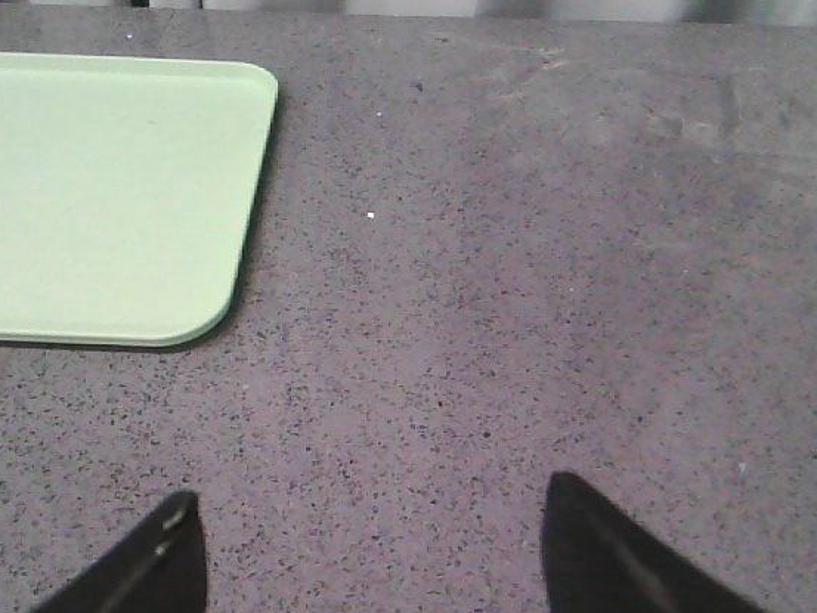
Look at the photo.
Distance between end-effector fingertips and the light-green tray at <77, 191>?
[A] 56.5 centimeters
[B] 39.3 centimeters
Answer: B
